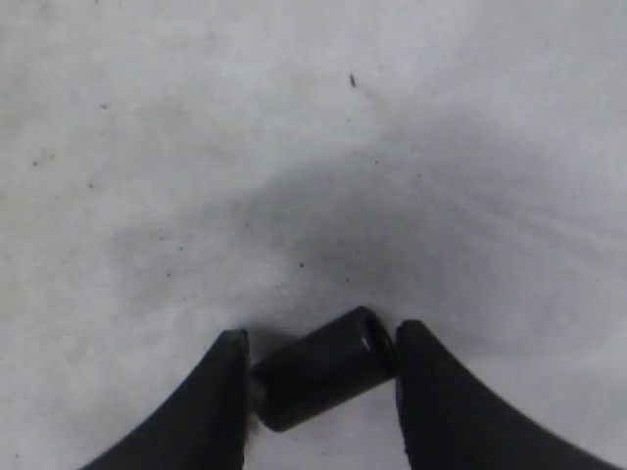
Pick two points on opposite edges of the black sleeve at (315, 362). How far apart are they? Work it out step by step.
Real size ≈ 1.8 cm
Edge pixels: (303, 337), (337, 404)
Size in the image = √((337 - 303)² + (404 - 337)²) = 75 px
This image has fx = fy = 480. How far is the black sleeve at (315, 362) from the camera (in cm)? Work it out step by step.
Distance from the camera = focal length × real size / size in the image = 480 × 1.8 / 75 = 11.5 cm
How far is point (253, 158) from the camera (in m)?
0.10
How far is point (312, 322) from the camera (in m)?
0.12
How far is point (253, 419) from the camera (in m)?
0.13
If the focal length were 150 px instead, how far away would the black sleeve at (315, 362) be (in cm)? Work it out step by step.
Distance from the camera = focal length × real size / size in the image = 150 × 1.8 / 75 = 3.6 cm
